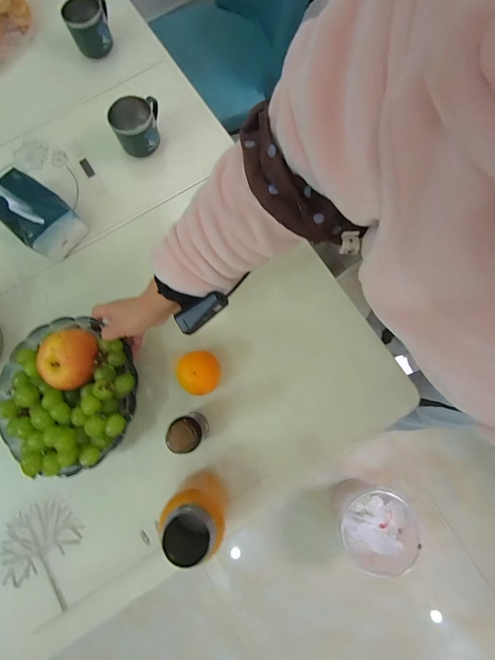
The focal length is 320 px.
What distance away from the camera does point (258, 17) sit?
1.025 metres

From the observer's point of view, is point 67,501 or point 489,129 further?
point 67,501

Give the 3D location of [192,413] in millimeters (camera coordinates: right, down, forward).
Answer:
(-88, 130, 517)

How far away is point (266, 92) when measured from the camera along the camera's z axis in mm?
960

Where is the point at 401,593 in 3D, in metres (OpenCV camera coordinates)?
(0.604, 1.030, 1.359)

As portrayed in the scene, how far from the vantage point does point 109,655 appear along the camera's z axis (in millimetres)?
1167

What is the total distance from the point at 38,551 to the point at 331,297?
0.626 m

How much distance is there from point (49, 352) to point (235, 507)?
13.91 inches

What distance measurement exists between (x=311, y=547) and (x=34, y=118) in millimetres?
1329

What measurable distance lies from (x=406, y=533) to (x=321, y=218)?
1.122 m

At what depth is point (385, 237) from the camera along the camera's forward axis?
0.775ft

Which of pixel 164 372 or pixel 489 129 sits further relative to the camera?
pixel 164 372

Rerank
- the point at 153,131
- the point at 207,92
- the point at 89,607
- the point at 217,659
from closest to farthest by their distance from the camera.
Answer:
1. the point at 89,607
2. the point at 153,131
3. the point at 207,92
4. the point at 217,659

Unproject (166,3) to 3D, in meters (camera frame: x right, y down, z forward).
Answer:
(-0.402, -1.613, 1.471)

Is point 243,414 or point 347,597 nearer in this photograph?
point 243,414

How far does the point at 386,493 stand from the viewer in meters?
0.997

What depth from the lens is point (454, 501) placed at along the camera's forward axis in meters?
1.288

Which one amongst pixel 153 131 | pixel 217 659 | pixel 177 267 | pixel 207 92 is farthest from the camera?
pixel 217 659

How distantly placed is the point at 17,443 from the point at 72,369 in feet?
0.479

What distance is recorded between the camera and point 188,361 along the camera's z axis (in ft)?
1.625

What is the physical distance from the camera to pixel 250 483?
1.671ft

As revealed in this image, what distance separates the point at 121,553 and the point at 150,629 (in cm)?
105.9

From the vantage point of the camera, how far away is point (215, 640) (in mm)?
1243
